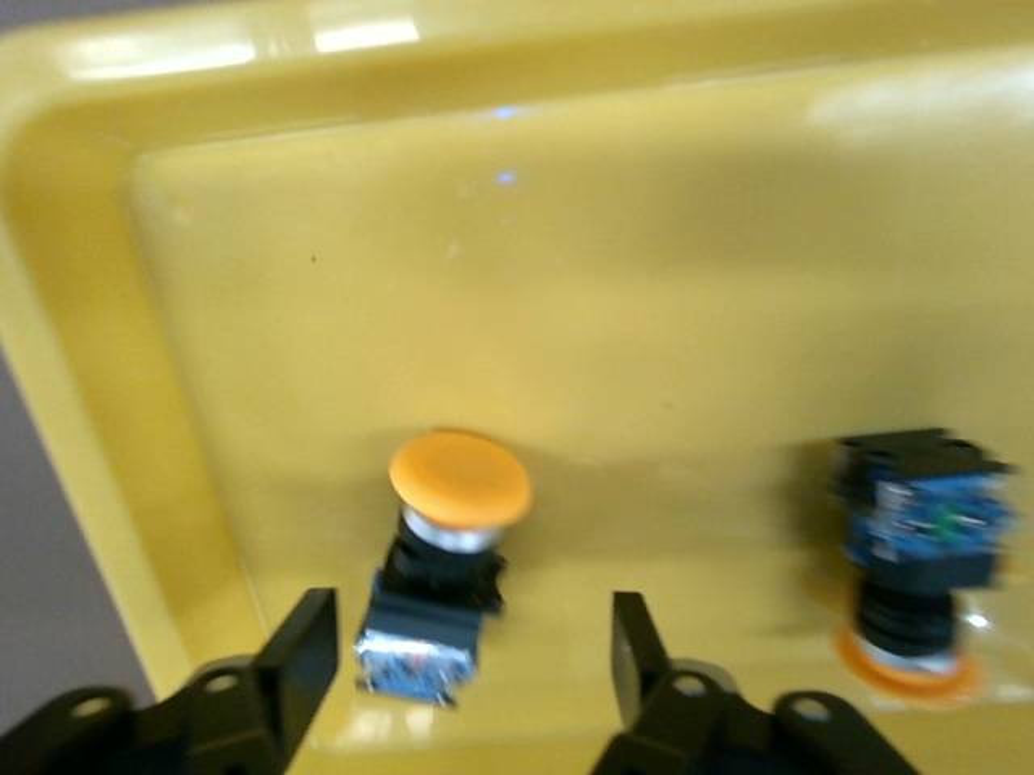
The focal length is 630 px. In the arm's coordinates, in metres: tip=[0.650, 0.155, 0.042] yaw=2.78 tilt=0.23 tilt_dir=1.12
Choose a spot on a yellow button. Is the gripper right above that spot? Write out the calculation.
Yellow button: at (464, 483)
Where the gripper would land: (484, 575)
Error right in the image ≈ -0.004 m
Error up in the image ≈ 0.028 m
Image right, in the arm's axes = (cos(yaw), sin(yaw)) = (cos(2.78), sin(2.78)) = (-0.935, 0.354)
Image up, in the arm's axes = (-sin(yaw), cos(yaw)) = (-0.354, -0.935)
Move = error right × image right + error up × image up = -0.004 × (-0.935, 0.354) + 0.028 × (-0.354, -0.935) = (-0.006, -0.028) m
Target = tip + move = (0.650, 0.155) + (-0.006, -0.028) = (0.644, 0.127) m
Distance to move = √((-0.006)² + (-0.028)²) = 0.029 m
Lined up (within 0.02 m)? 0.029 ≥ 0.02, so no
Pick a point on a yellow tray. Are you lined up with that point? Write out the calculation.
Yellow tray: at (663, 246)
Where the gripper would land: (484, 575)
Error right in the image ≈ 0.050 m
Error up in the image ≈ 0.091 m
Image right, in the arm's axes = (cos(yaw), sin(yaw)) = (cos(2.78), sin(2.78)) = (-0.935, 0.354)
Image up, in the arm's axes = (-sin(yaw), cos(yaw)) = (-0.354, -0.935)
Move = error right × image right + error up × image up = 0.050 × (-0.935, 0.354) + 0.091 × (-0.354, -0.935) = (-0.079, -0.067) m
Target = tip + move = (0.650, 0.155) + (-0.079, -0.067) = (0.571, 0.088) m
Distance to move = √((-0.079)² + (-0.067)²) = 0.104 m
Lined up (within 0.02 m)? 0.104 ≥ 0.02, so no
